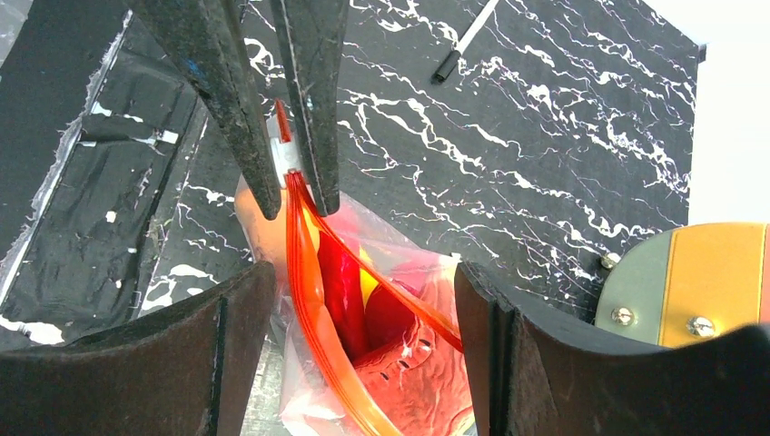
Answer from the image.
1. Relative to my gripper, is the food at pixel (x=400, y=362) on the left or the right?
right
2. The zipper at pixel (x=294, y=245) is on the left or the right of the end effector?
left
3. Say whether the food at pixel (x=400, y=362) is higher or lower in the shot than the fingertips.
lower
